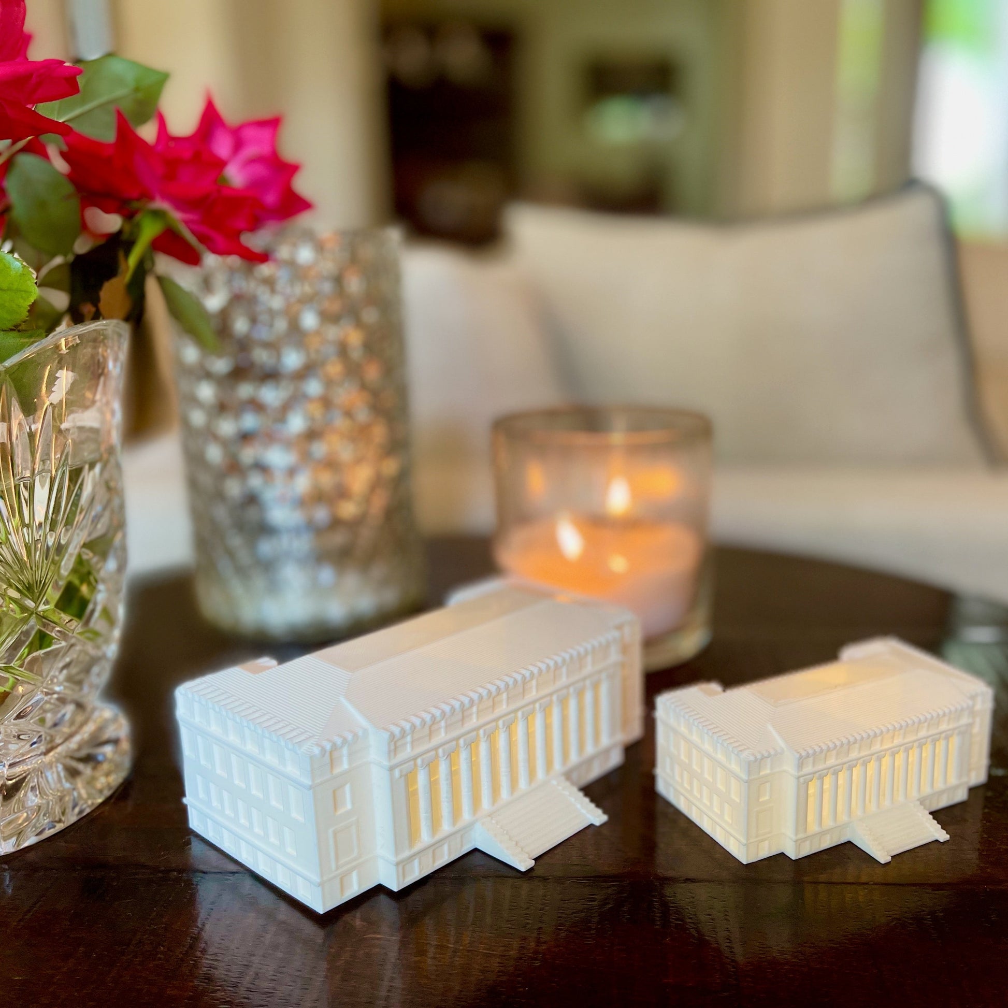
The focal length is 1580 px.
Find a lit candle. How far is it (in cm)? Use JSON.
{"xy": [612, 559], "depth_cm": 67.5}
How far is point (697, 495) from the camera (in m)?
0.685
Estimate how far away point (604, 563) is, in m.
0.675
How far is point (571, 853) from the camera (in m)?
0.539
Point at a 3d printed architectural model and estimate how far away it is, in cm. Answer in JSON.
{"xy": [413, 745], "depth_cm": 51.0}
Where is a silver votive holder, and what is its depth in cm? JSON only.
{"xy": [300, 441], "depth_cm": 67.8}
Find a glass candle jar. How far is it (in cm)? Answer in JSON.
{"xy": [612, 514], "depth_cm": 68.5}
